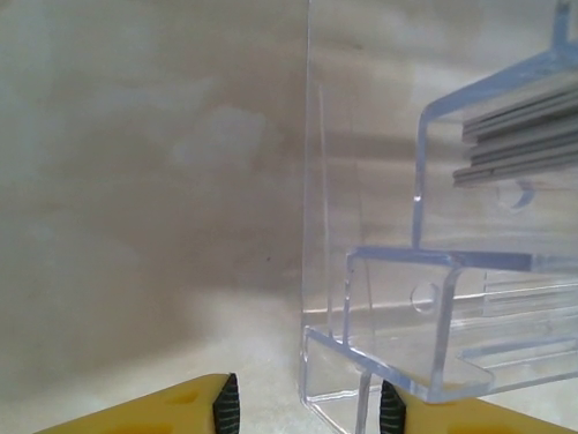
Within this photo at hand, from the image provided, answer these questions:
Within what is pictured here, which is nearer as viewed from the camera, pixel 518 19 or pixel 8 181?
pixel 8 181

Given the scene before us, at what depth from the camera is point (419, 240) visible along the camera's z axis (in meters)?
0.122

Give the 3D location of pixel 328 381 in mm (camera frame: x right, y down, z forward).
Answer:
(10, 44, 119)

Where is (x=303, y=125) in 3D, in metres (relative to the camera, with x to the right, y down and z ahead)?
(0.004, -0.022, 0.108)

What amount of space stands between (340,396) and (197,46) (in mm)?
94

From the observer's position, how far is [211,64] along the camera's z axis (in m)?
0.099

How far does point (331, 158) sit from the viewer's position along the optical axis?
0.111m

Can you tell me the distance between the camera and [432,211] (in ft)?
0.398

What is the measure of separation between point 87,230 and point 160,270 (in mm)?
17

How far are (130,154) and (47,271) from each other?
0.097 feet

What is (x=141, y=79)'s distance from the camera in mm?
95

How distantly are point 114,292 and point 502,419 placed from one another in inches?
3.11

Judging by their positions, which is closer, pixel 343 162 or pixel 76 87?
pixel 76 87

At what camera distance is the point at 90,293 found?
0.320 feet

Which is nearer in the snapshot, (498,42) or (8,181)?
(8,181)

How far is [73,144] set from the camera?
9.3cm

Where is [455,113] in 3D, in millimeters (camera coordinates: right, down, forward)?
(44, -27, 118)

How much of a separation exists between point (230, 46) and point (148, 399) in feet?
0.239

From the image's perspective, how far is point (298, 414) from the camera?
0.117 metres

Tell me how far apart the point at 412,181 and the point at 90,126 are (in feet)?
0.254

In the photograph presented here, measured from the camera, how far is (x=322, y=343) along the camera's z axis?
11.5cm
